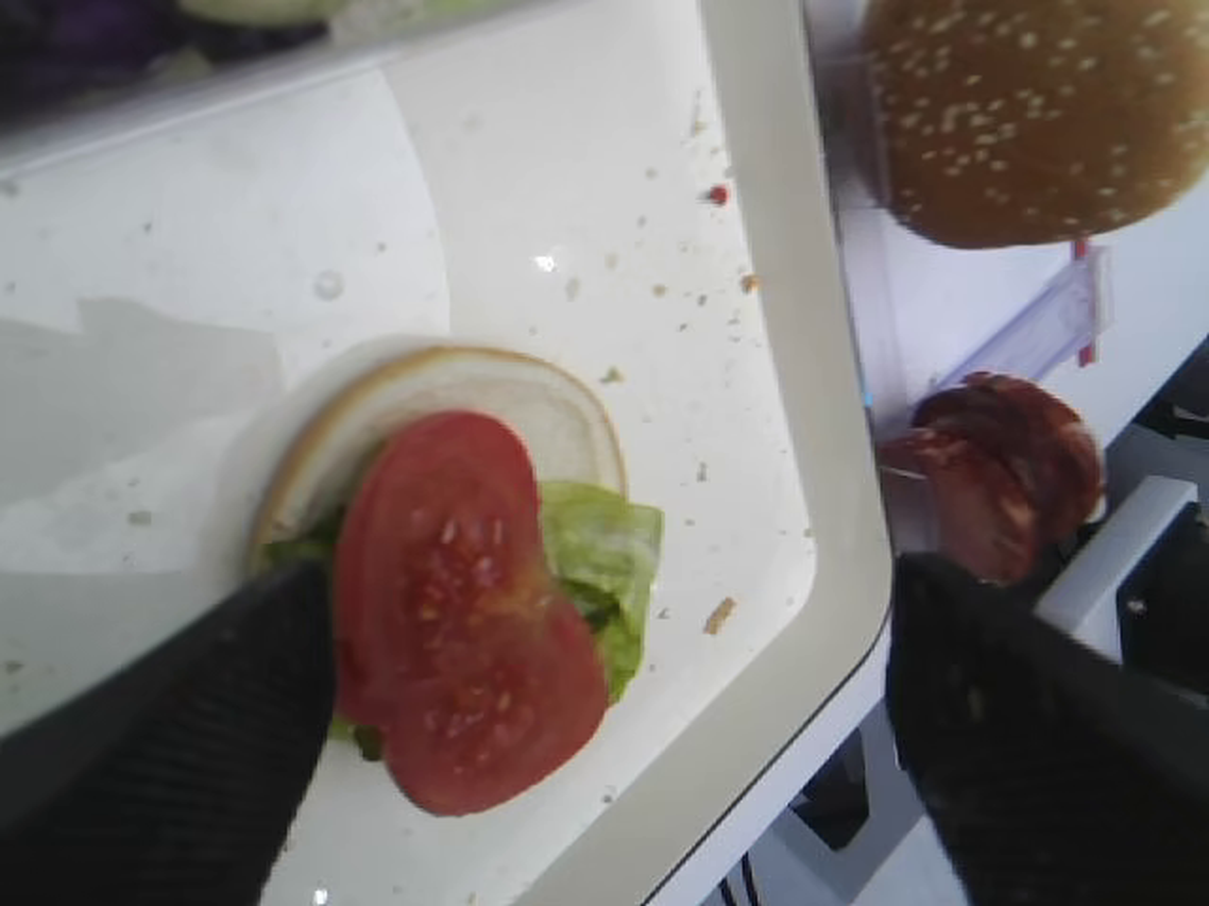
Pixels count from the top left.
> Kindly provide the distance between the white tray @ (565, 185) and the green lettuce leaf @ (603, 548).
85 mm.
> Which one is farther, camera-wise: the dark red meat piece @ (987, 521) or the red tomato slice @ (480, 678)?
The dark red meat piece.
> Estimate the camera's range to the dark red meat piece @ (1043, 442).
286 mm.
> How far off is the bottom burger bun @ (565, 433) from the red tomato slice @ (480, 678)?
57 mm.
